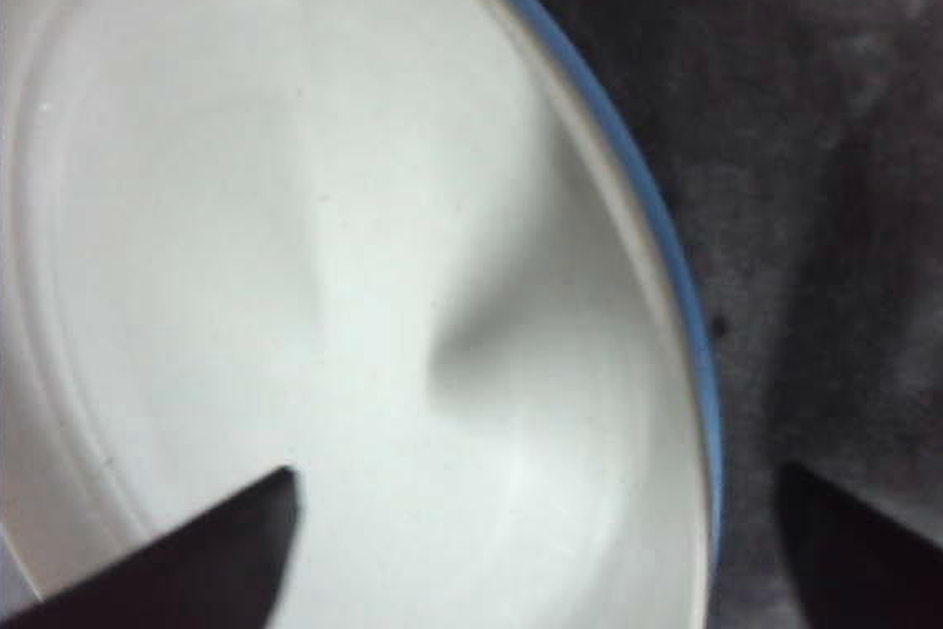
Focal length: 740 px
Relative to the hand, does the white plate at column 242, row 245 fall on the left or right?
left
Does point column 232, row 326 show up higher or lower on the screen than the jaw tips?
higher
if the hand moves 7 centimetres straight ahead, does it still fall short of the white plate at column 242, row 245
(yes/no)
no
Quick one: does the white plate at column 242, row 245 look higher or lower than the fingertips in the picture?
higher
